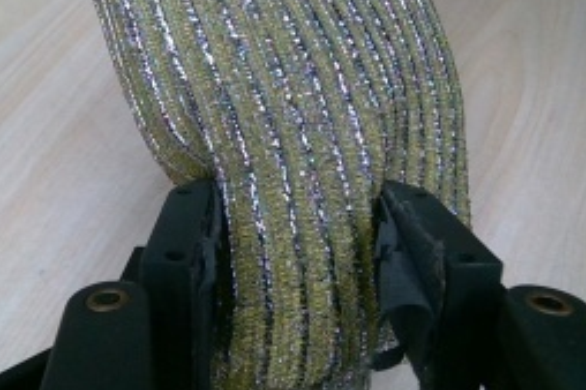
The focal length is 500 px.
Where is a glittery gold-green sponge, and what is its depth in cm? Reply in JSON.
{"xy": [273, 24], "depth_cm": 10.1}
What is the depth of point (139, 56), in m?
0.097
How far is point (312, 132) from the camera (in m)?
0.097
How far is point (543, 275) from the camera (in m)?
0.166
